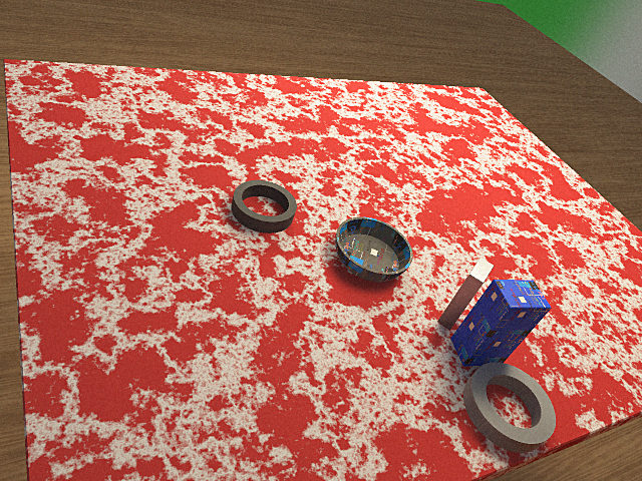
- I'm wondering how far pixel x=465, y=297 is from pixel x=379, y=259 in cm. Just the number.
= 16
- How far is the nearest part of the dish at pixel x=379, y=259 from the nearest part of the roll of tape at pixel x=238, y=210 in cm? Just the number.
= 7
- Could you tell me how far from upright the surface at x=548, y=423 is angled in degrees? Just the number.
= 90
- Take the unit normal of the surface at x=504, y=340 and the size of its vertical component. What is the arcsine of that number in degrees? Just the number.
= 0
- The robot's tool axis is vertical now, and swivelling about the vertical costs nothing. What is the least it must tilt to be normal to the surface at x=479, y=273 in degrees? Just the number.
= 1
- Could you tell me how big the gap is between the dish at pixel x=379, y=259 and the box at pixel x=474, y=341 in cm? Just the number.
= 12
